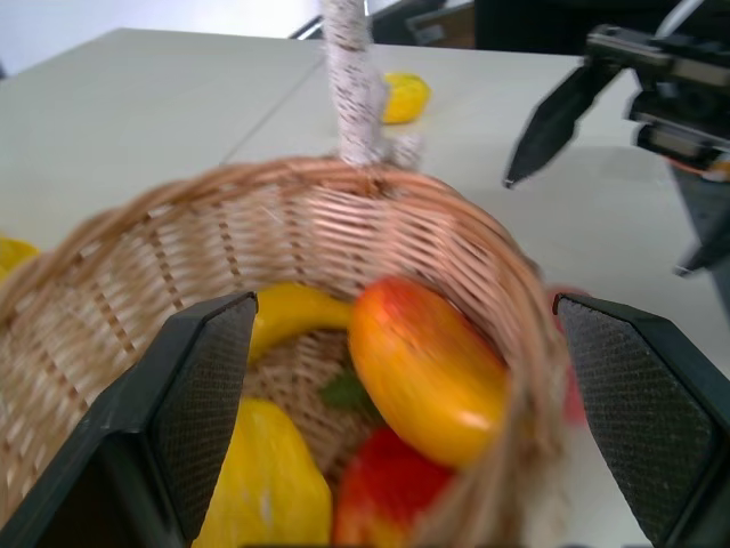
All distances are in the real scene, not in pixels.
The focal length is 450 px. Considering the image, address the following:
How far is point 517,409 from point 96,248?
0.560 ft

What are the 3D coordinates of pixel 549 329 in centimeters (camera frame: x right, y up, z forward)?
(5.2, -1.5, 12.8)

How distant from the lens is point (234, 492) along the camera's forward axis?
0.149 m

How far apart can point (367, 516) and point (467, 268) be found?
3.89 inches

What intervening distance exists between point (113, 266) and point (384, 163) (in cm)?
12.6

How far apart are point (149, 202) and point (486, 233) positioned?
141mm

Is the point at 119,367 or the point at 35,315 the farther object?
the point at 119,367

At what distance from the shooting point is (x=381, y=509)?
0.148 meters

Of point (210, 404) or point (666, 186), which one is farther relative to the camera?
point (666, 186)

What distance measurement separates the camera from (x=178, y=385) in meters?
0.066

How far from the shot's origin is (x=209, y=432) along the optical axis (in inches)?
3.01

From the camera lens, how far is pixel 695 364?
67 millimetres

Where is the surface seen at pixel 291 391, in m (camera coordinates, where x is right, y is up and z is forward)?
(-0.037, -0.058, 0.227)

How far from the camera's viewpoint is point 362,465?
0.555 feet

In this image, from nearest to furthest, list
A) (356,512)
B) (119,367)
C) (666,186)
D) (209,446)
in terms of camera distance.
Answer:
1. (209,446)
2. (356,512)
3. (119,367)
4. (666,186)

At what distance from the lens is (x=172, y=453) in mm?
64

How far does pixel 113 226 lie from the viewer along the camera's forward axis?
0.184 metres

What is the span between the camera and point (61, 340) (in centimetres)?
18.1

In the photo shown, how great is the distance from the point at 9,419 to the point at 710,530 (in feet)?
0.650

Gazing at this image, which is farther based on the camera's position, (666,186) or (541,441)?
(666,186)

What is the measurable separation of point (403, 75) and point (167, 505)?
445mm

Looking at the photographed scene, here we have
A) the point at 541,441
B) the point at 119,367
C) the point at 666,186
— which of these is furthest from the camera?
the point at 666,186

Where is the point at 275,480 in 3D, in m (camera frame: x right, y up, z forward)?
(-0.031, -0.071, 0.154)
